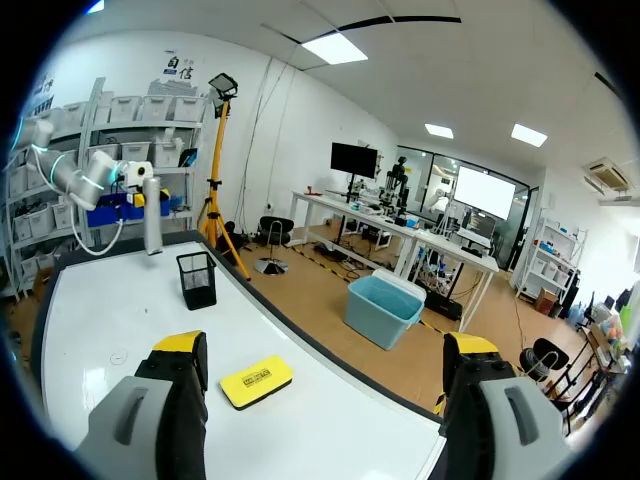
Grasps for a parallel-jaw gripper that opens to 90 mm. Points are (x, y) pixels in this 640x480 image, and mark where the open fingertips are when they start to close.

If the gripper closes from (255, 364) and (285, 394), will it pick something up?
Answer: Yes

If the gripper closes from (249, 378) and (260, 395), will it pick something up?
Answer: No

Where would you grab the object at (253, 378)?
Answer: [[240, 369], [273, 405]]

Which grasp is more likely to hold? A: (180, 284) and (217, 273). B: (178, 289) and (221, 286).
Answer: A

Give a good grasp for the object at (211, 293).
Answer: [[177, 278], [215, 272]]

